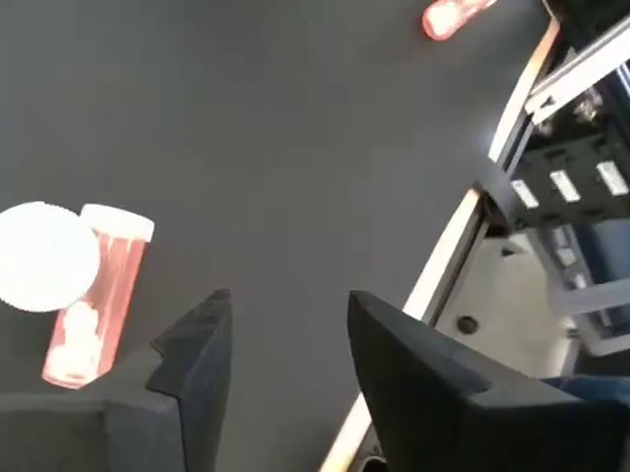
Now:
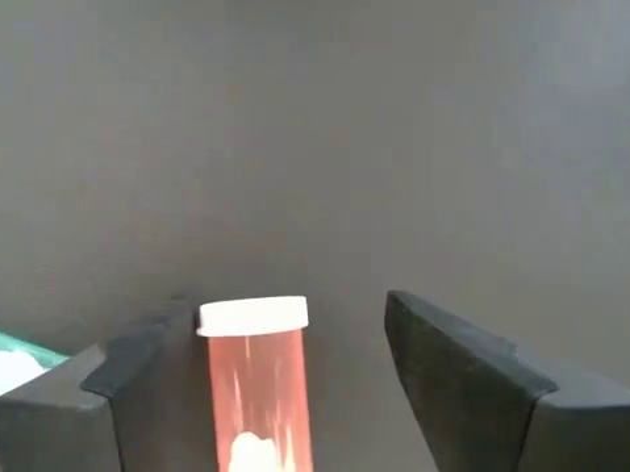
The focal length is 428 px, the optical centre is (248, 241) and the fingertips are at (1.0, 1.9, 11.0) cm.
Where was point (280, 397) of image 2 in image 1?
[116, 282]
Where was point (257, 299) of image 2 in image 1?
[123, 211]
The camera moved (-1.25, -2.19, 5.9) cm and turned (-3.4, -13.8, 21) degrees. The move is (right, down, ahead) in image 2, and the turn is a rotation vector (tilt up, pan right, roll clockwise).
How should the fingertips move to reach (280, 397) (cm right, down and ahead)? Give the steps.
Same point in image 1: (116, 282)
Lens distortion: small
With the camera's turn undone = (116, 282) rotated by (3.4, 13.8, -21) degrees = (239, 280)
Parallax in y = 280 - 397 = -117 px
Pixels from centre = 280 - 241 = 39 px
Depth = (focal length × move down - pixels from centre × move ahead) / parallax = (428 × (-2.19) - 39 × 5.9) / (-117) = (-937.32 - 230.1) / (-117) = -1167.42 / (-117) = 10.0 cm
Right of the camera = (x - centre x) × depth / focal length = (280 - 248) × 10.0 / 428 = 0.7 cm
Down from the camera = (y - centre y) × depth / focal length = (397 - 241) × 10.0 / 428 = 3.6 cm
Offset = (right, down, depth) - fingertips = (0.7, 3.6, 10.0) - (1.0, 1.9, 11.0) = (-0.3, 1.7, -1.0) cm
Between the fingers? maybe
